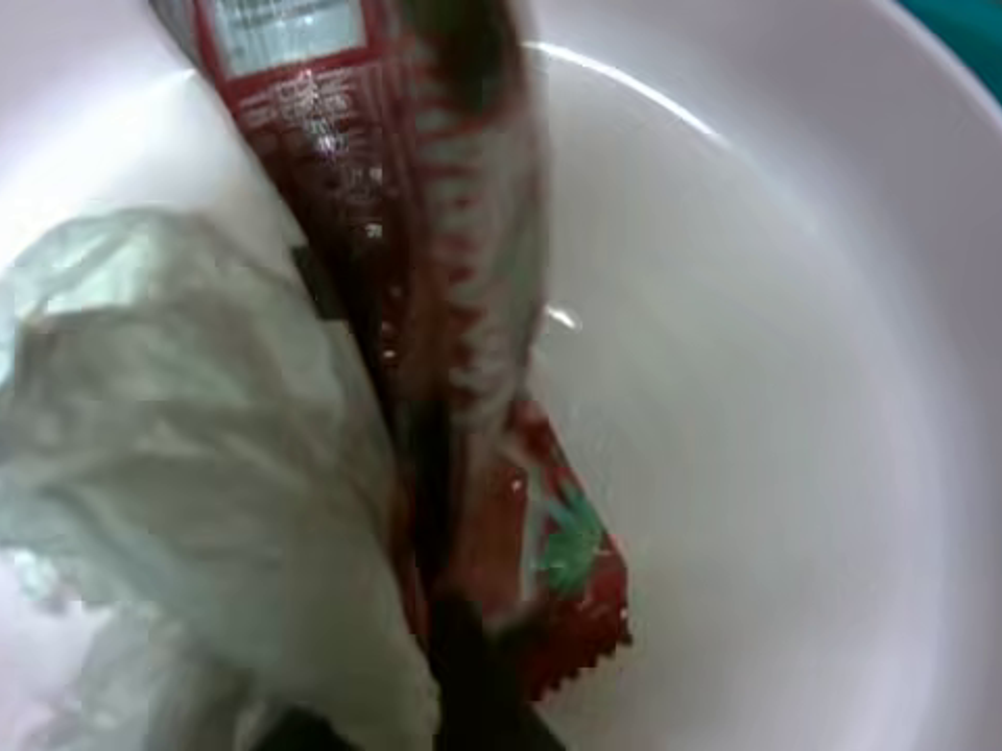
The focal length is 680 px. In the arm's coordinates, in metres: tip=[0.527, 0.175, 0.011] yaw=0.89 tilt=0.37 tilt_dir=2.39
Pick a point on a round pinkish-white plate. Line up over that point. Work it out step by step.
Round pinkish-white plate: pixel (813, 364)
Going straight down, the gripper lands at: (407, 613)
Offset right in the image ~ 0.057 m
Offset up in the image ~ 0.036 m
Image right, in the arm's axes = (cos(yaw), sin(yaw)) = (cos(0.89), sin(0.89)) = (0.629, 0.777)
Image up, in the arm's axes = (-sin(yaw), cos(yaw)) = (-0.777, 0.629)
Move = offset right * image right + offset up * image up = 0.057 * (0.629, 0.777) + 0.036 * (-0.777, 0.629) = (0.008, 0.067) m
Target = tip + move = (0.527, 0.175) + (0.008, 0.067) = (0.535, 0.242) m
Distance to move = sqrt(0.008**2 + 0.067**2) = 0.067 m
Lined up before the move (within 0.02 m)? 0.067 >= 0.02, so no
